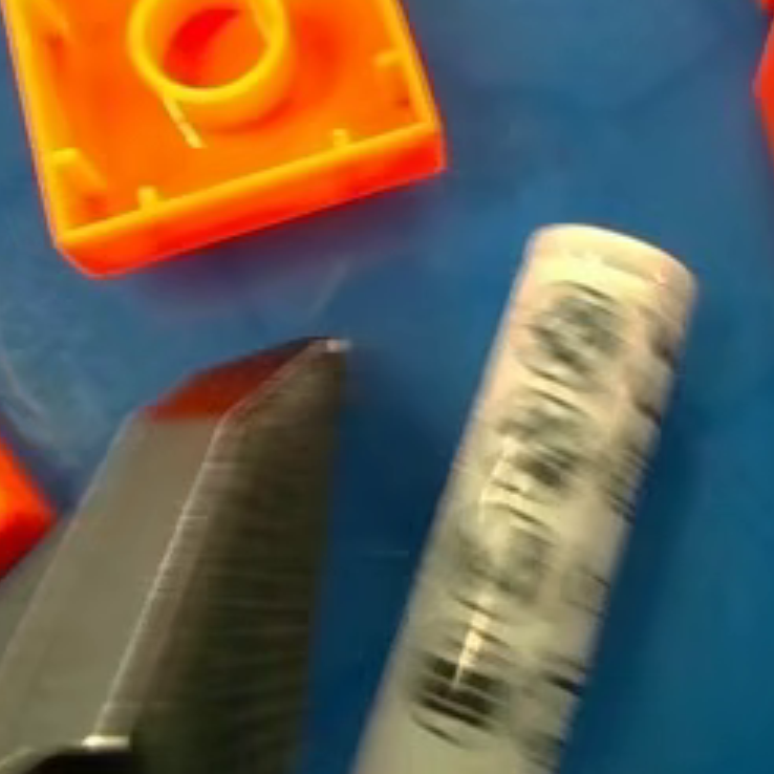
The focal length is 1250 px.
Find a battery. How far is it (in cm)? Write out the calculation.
Location: (486, 674)
Opposite edges: (431, 529), (609, 582)
Span in the image = sqrt((609 - 431)^2 + (582 - 529)^2) = 186 px
True span: about 1.4 cm
Distance from the camera = focal length * true span / span in the image = 1250 * 1.4 / 186 = 9.4 cm
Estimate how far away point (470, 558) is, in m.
0.091
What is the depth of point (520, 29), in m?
0.114
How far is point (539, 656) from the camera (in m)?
0.090
